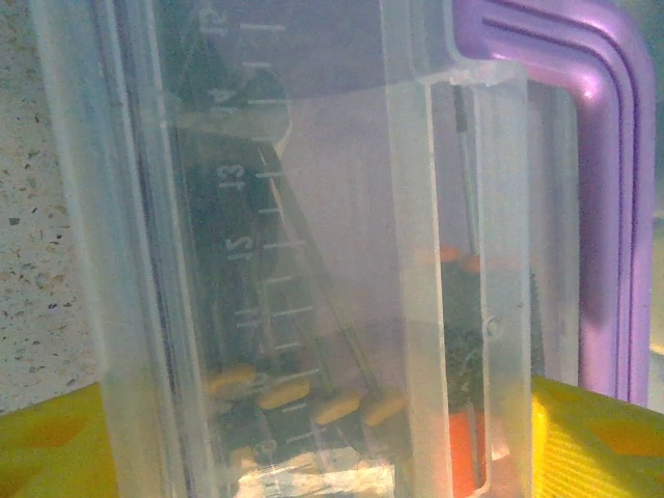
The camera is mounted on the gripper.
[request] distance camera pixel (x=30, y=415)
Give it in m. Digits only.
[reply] 0.071
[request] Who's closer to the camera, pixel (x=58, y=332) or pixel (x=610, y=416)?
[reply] pixel (x=610, y=416)
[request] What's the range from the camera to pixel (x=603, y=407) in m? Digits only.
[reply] 0.073
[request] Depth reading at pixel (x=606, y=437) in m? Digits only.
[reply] 0.065
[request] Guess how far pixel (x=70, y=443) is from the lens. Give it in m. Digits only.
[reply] 0.062
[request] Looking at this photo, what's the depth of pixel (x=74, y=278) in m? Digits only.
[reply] 0.153
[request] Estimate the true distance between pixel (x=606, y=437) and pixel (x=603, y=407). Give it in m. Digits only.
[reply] 0.010
